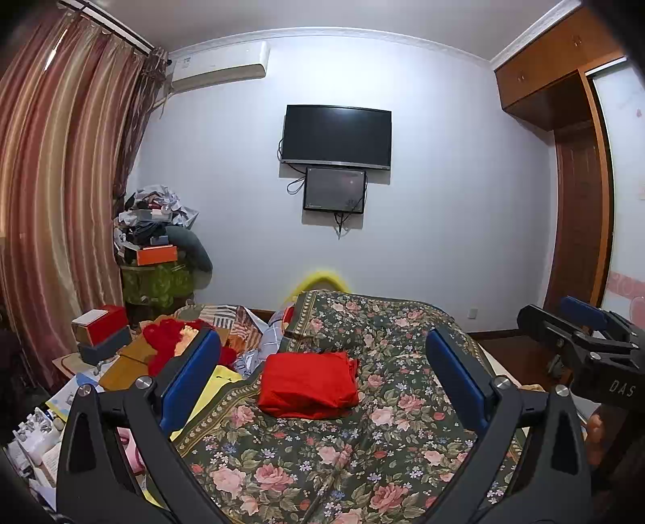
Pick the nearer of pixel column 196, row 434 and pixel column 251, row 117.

pixel column 196, row 434

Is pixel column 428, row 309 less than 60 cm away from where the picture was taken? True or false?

false

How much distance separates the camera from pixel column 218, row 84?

148.0 cm

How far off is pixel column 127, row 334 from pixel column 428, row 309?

139.7 cm

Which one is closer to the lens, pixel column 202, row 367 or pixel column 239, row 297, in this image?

pixel column 202, row 367

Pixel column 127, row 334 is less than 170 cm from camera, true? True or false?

true

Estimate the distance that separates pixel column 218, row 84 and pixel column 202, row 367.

216.2 cm

